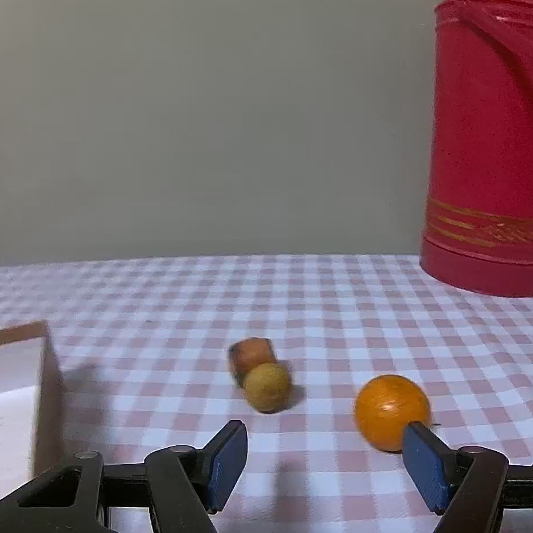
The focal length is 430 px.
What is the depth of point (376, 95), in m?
0.436
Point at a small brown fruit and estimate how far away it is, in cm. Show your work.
Position in the image: (254, 355)
Edge pixels: (230, 368), (271, 348)
Size in the image = sqrt((271 - 230)^2 + (368 - 348)^2) = 46 px
Real size: about 2.7 cm
Distance = focal length * real size / size in the image = 430 * 2.7 / 46 = 25.2 cm
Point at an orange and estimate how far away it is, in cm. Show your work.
Position in the image: (391, 411)
Edge pixels: (361, 436), (418, 385)
Size in the image = sqrt((418 - 361)^2 + (436 - 385)^2) = 76 px
Real size: about 3.7 cm
Distance = focal length * real size / size in the image = 430 * 3.7 / 76 = 20.9 cm
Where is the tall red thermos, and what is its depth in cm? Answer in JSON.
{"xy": [503, 126], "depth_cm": 32.3}
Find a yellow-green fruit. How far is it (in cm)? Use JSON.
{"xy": [268, 387], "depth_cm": 22.3}
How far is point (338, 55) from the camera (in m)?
0.415
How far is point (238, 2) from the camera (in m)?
0.380
